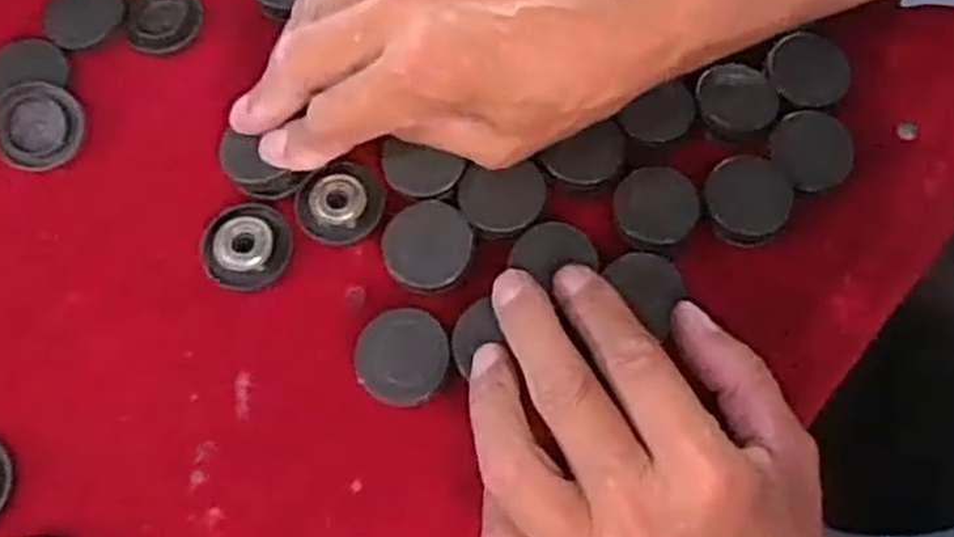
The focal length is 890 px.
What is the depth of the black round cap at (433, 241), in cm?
33.5
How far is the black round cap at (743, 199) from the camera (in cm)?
34.9
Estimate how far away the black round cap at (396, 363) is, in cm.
31.8
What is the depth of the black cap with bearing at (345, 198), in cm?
34.2
